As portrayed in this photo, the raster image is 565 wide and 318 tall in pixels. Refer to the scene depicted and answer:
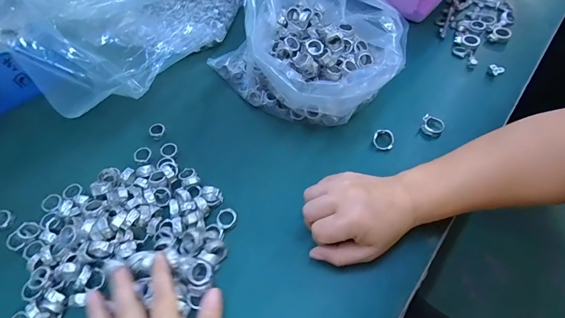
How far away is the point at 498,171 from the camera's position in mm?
288

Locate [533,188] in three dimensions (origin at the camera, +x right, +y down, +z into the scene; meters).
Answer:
(0.218, 0.025, 0.280)

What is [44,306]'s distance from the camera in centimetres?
29.8

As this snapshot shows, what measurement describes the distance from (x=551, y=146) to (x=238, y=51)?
395 millimetres

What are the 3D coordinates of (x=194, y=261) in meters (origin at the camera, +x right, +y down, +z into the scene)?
(-0.086, 0.100, 0.314)

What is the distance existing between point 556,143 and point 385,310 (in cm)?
20.9

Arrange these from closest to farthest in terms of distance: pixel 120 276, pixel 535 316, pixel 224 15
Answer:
pixel 120 276 < pixel 224 15 < pixel 535 316

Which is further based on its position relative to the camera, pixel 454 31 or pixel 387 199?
pixel 454 31

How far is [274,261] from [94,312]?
0.549ft

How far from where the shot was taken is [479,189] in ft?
0.974

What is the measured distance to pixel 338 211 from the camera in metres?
0.296

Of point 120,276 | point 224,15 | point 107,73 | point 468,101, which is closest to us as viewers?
point 120,276

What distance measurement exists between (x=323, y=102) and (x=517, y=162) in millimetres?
197

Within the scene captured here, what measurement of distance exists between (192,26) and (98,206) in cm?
31.3

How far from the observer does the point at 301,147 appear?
1.365 ft

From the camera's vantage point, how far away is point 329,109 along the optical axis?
0.381m

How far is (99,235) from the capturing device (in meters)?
0.322

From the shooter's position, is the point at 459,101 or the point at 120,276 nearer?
the point at 120,276

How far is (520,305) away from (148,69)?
3.766ft

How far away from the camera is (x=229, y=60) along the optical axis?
0.487 m

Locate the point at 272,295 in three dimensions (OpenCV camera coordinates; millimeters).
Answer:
(-10, 134, 317)

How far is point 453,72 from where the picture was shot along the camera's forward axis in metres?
0.470

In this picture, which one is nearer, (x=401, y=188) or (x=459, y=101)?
(x=401, y=188)
